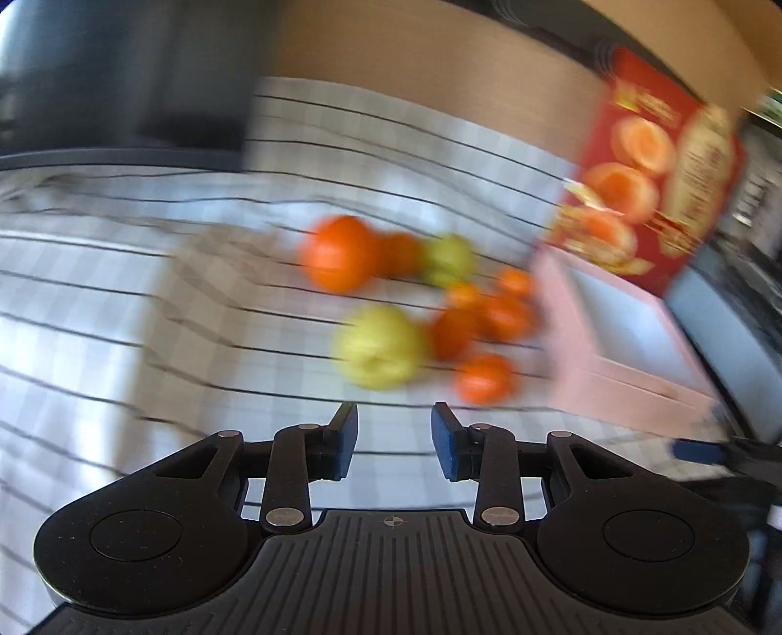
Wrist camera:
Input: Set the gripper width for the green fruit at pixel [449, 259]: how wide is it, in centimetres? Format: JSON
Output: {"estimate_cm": 5.1}
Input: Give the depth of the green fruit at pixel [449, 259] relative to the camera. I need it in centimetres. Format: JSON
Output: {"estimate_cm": 35.2}
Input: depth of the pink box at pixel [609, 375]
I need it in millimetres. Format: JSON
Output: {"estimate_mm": 261}
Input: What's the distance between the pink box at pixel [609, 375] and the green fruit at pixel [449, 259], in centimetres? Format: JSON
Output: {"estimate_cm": 18.7}
